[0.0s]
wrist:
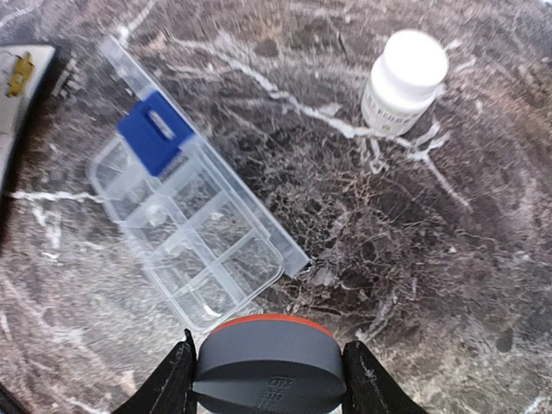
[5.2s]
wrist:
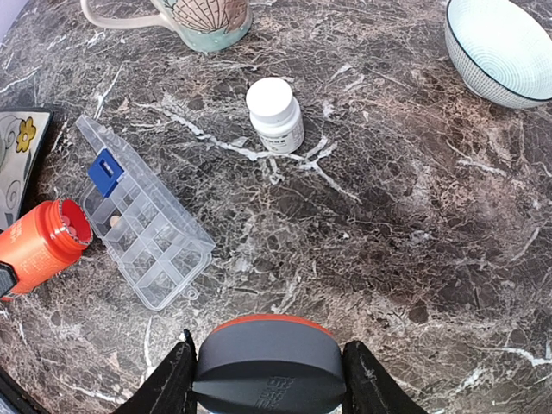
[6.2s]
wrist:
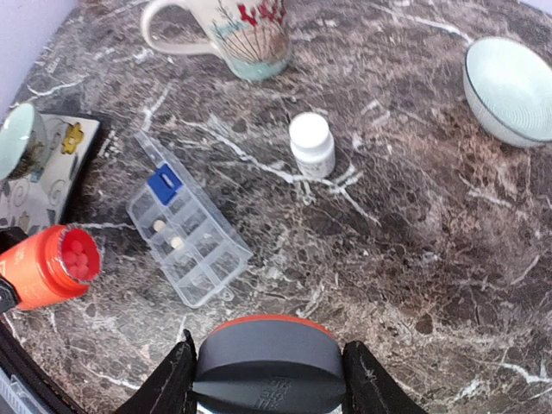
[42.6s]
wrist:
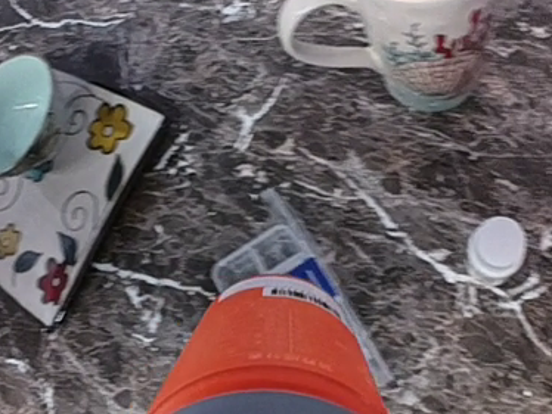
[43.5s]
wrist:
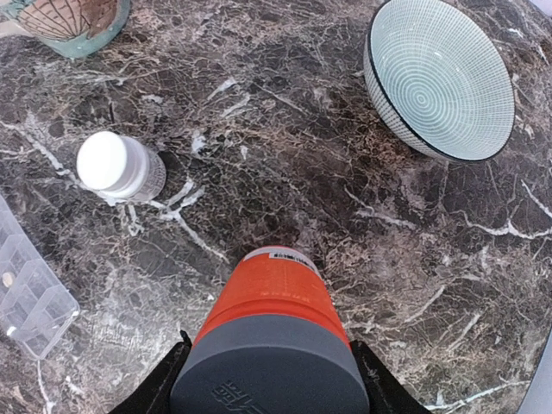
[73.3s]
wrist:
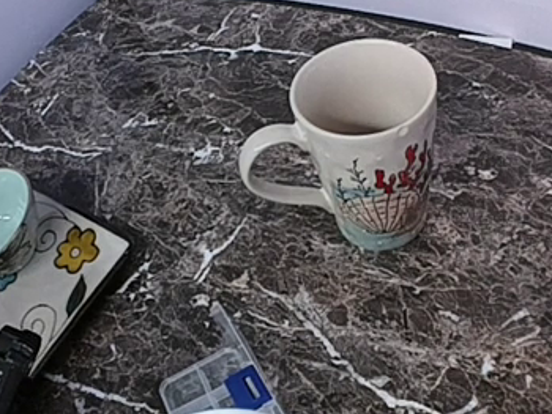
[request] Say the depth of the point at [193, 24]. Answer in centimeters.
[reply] 67.2cm
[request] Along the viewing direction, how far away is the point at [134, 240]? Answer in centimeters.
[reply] 47.9cm
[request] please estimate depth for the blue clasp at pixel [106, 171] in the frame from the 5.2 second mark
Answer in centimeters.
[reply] 15.4cm
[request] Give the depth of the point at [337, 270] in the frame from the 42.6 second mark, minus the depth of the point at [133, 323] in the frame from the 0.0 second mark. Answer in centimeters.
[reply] 17.2cm
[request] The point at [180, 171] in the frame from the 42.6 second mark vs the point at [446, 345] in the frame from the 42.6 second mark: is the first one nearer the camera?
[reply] no
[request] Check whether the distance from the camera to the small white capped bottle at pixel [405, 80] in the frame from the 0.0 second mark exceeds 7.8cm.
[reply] yes
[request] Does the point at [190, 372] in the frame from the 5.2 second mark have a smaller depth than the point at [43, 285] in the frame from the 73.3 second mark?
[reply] yes
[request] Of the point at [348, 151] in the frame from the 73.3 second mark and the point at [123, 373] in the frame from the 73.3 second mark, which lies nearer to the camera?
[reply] the point at [348, 151] in the frame from the 73.3 second mark
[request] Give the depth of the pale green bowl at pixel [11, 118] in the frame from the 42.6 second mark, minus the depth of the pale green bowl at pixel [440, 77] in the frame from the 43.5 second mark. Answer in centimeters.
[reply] 25.2cm
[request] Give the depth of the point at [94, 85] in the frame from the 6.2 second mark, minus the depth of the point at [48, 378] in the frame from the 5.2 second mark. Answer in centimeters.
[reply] 14.8cm
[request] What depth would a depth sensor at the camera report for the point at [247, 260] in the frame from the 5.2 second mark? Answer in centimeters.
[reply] 21.3cm
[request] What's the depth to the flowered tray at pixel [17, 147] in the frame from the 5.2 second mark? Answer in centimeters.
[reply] 28.1cm
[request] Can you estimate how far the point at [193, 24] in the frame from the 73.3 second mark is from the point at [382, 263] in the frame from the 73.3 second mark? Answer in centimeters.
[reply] 43.0cm
